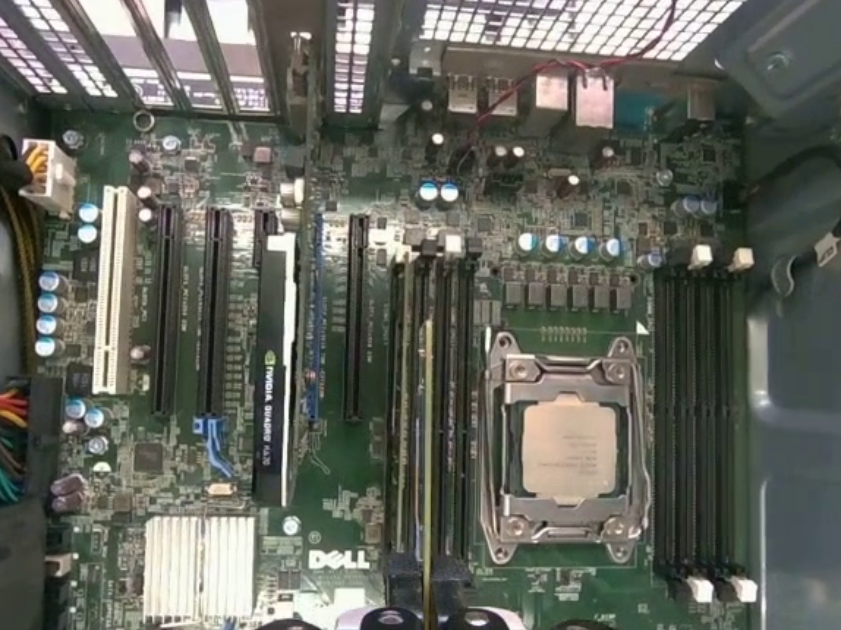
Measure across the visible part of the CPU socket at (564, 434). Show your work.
Physical size ~ 8.3 cm
Endpoints: (564, 356), (564, 542)
Size in the image = 542 - 356 = 186 px
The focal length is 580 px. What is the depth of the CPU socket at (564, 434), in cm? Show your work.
Distance from the camera = focal length * physical size / size in the image = 580 * 8.3 / 186 = 25.9 cm
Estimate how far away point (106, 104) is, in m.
0.25
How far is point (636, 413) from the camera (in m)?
0.26
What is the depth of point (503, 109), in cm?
25.4
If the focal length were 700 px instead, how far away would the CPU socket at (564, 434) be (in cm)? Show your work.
Distance from the camera = focal length * physical size / size in the image = 700 * 8.3 / 186 = 31.2 cm
